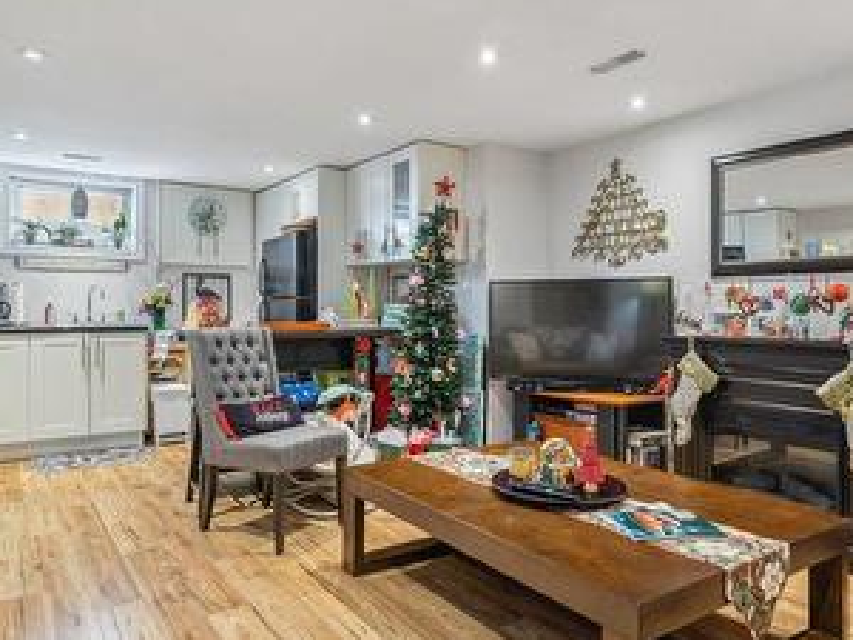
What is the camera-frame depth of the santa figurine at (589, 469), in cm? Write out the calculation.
Edge pixels: (583, 439), (599, 492)
Actual span parallel to the image plane ≈ 20.1 cm
Span in the image = sqrt((599 - 583)^2 + (492 - 439)^2) = 55 px
Focal length ≈ 640 px
Distance = focal length * actual span / span in the image = 640 * 20.1 / 55 = 233.9 cm
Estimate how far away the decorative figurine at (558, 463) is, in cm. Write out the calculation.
Edge pixels: (558, 436), (558, 489)
Actual span parallel to the image plane ≈ 19.5 cm
Span in the image = 489 - 436 = 53 px
Distance = focal length * actual span / span in the image = 640 * 19.5 / 53 = 235.5 cm
